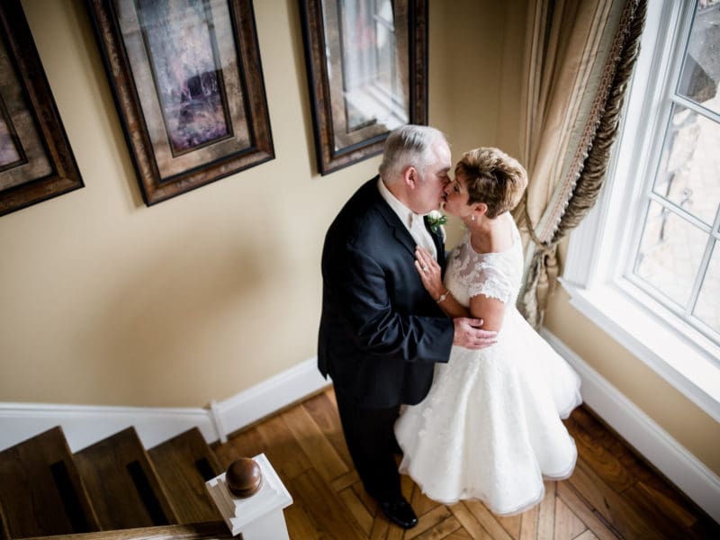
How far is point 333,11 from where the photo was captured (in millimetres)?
2341

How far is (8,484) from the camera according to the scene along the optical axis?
257 cm

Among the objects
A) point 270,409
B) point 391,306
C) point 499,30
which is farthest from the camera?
point 270,409

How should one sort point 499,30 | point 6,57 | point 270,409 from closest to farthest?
point 6,57
point 499,30
point 270,409

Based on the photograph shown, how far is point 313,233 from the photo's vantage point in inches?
113

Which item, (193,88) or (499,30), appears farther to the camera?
(499,30)

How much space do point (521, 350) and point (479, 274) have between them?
0.46 meters

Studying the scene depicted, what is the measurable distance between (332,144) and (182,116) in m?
0.61

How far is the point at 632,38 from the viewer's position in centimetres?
217

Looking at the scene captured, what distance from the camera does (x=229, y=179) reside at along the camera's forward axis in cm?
251

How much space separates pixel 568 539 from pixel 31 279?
2.25 meters

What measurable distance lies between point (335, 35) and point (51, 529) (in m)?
2.04

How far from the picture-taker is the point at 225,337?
2951mm

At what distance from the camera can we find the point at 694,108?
7.61 ft

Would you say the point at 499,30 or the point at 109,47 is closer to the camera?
the point at 109,47

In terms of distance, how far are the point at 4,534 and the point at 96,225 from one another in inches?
41.1

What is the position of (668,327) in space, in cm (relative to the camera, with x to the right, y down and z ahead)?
(122, 23, 274)

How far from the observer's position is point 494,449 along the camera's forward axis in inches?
97.9

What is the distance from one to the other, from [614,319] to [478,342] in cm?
88

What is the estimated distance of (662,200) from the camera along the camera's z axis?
259 cm

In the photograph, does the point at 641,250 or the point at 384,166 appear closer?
the point at 384,166

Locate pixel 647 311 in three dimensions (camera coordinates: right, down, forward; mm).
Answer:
(1167, 170, 2807)

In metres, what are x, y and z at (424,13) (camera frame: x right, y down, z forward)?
(0.24, -0.94, 2.51)
